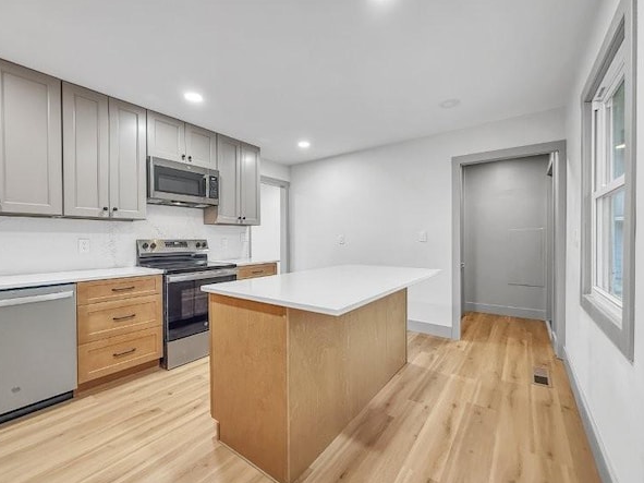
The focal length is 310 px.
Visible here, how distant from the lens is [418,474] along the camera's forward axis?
153 cm

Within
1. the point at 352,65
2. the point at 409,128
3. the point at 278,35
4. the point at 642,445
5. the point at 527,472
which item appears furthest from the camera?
the point at 409,128

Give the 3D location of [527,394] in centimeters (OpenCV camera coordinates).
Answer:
(150, 111, 230)

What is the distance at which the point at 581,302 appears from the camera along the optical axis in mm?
2059

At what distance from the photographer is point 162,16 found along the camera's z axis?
171 cm

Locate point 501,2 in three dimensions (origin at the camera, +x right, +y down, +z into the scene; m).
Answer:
(0.94, -1.25, 1.65)

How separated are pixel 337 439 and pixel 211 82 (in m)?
2.65

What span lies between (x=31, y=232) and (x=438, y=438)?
3.27m

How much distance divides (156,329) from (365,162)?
3.15 m

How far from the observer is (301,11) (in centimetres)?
170

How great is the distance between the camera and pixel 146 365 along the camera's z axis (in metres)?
2.69

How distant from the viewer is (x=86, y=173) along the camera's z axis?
249cm

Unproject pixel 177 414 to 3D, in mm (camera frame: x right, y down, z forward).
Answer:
(-955, 1139, 2028)

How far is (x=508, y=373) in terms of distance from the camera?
2.65m

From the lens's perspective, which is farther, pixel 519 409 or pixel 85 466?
pixel 519 409

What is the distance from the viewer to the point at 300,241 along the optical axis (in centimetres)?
496

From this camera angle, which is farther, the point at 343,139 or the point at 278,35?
the point at 343,139

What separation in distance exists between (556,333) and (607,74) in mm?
2378

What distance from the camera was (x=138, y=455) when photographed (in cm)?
165

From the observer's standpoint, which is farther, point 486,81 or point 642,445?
point 486,81

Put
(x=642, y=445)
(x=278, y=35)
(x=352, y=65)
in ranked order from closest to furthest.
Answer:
(x=642, y=445) < (x=278, y=35) < (x=352, y=65)

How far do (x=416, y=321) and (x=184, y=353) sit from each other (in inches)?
103

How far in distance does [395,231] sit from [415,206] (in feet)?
1.33
